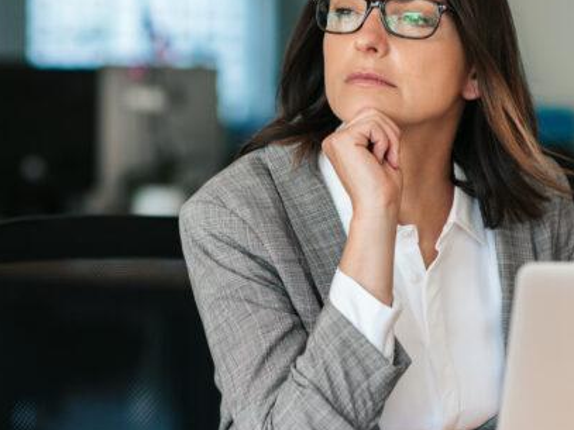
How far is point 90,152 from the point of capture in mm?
4253

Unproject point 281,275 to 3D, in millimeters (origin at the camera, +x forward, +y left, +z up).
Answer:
(1490, 5, -58)

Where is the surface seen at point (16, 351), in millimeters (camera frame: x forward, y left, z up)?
(1585, 276, -139)

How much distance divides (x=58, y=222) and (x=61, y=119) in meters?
2.64

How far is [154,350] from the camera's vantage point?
5.45 feet

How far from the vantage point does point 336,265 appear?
5.04 feet

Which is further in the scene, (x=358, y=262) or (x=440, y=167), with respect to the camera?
(x=440, y=167)

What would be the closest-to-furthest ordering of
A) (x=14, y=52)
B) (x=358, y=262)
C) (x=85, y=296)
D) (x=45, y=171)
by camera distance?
(x=358, y=262) → (x=85, y=296) → (x=45, y=171) → (x=14, y=52)

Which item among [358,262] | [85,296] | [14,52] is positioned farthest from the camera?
[14,52]

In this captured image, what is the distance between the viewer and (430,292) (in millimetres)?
1571

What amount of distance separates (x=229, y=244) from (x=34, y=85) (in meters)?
2.83

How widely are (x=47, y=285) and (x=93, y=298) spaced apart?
0.06 meters

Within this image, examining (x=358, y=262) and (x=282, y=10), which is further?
(x=282, y=10)

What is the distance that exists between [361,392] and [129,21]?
8486 millimetres

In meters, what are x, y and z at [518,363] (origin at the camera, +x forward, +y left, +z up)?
(0.96, -0.14, -0.09)

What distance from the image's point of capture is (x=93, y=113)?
4257 mm

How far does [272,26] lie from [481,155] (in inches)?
341

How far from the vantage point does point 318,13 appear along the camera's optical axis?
1623 mm

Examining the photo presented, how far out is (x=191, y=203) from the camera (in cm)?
154

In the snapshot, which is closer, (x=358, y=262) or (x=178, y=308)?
(x=358, y=262)

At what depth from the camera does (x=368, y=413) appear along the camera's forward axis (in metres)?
1.36

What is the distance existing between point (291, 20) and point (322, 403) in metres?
9.04

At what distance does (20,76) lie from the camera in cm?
422
